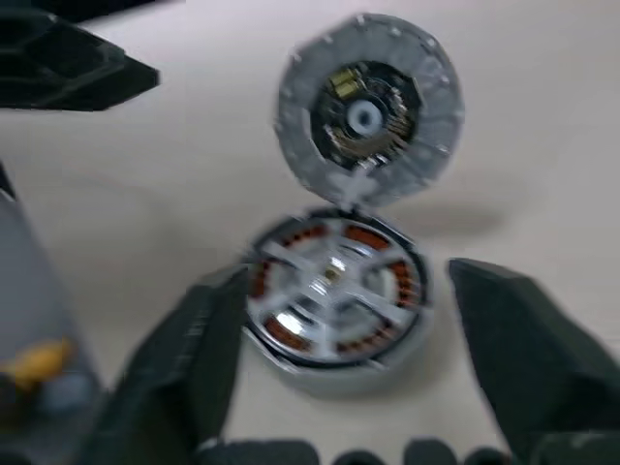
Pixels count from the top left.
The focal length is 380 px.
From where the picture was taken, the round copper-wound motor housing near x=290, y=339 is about 17.1 cm away.
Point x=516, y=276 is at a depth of 8.2 cm.
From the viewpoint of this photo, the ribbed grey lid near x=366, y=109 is 18.7 cm away.
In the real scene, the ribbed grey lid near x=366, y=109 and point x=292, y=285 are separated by 9.3 cm, point to point.
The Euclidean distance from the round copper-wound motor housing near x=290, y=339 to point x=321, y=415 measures 3.4 cm.
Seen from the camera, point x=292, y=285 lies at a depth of 18.6 cm.
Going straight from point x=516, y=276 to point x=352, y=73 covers 13.4 cm.
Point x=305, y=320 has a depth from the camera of 17.6 cm.
